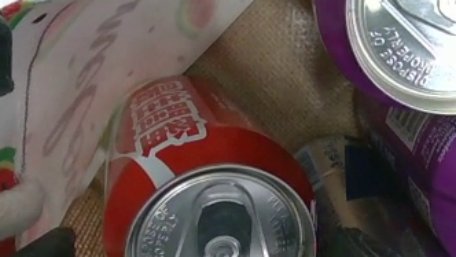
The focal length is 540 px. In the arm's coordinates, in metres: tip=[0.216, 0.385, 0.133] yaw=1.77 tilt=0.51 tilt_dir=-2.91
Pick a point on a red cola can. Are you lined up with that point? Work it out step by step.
Red cola can: at (208, 217)
Going straight down, the gripper lands at: (203, 235)
Offset right in the picture ≈ 0.001 m
Offset up in the picture ≈ 0.005 m
Picture right, in the arm's axes = (cos(yaw), sin(yaw)) = (cos(1.77), sin(1.77)) = (-0.198, 0.980)
Picture up, in the arm's axes = (-sin(yaw), cos(yaw)) = (-0.980, -0.198)
Move = offset right × picture right + offset up × picture up = 0.001 × (-0.198, 0.980) + 0.005 × (-0.980, -0.198) = (-0.005, 0.000) m
New position = tip + move = (0.216, 0.385) + (-0.005, 0.000) = (0.211, 0.385) m
Length of the move = √((-0.005)² + 0.000²) = 0.005 m
Lined up (within 0.02 m)? 0.005 < 0.02, so yes
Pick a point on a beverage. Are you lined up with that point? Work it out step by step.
Beverage: at (452, 7)
Going straight down, the gripper lands at: (203, 235)
Offset right in the picture ≈ 0.058 m
Offset up in the picture ≈ 0.061 m
Picture right, in the arm's axes = (cos(yaw), sin(yaw)) = (cos(1.77), sin(1.77)) = (-0.198, 0.980)
Picture up, in the arm's axes = (-sin(yaw), cos(yaw)) = (-0.980, -0.198)
Move = offset right × picture right + offset up × picture up = 0.058 × (-0.198, 0.980) + 0.061 × (-0.980, -0.198) = (-0.071, 0.045) m
New position = tip + move = (0.216, 0.385) + (-0.071, 0.045) = (0.145, 0.430) m
Length of the move = √((-0.071)² + 0.045²) = 0.084 m
Lined up (within 0.02 m)? 0.084 ≥ 0.02, so no
